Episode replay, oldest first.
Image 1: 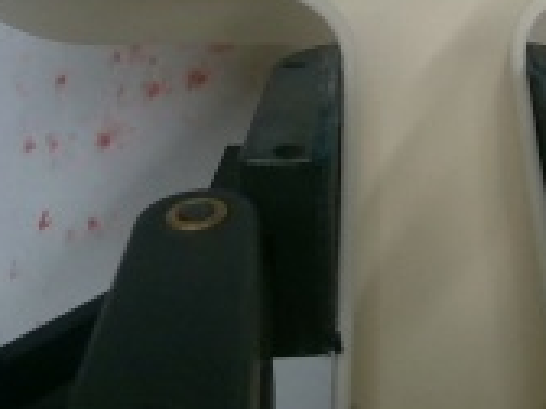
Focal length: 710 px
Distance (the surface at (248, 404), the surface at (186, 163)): 11 cm.
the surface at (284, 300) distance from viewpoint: 8 cm.
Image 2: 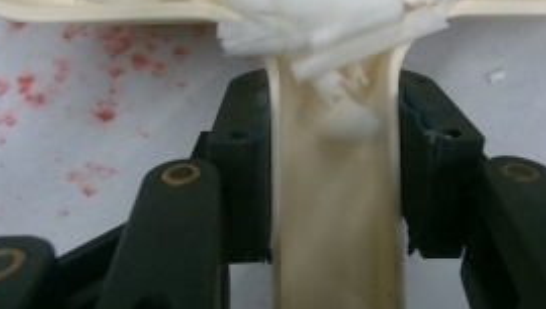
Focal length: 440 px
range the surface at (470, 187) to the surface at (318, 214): 3 cm.
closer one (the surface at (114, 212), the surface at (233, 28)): The surface at (233, 28).
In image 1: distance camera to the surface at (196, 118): 16 cm.
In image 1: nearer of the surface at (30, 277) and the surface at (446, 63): The surface at (446, 63).
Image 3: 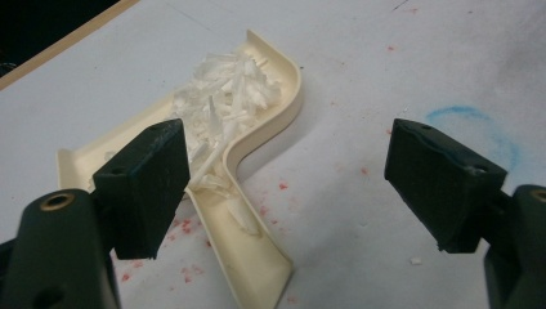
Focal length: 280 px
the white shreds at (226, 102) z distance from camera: 18 cm.
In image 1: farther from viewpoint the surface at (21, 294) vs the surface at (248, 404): The surface at (21, 294).
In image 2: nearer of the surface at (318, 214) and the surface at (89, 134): The surface at (318, 214).
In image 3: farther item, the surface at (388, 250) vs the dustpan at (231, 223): The dustpan at (231, 223).
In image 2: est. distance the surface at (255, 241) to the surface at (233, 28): 4 cm.
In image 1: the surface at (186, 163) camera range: 16 cm.
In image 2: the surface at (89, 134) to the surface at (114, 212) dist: 2 cm.
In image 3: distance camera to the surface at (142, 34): 30 cm.
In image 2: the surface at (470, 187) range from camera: 7 cm.
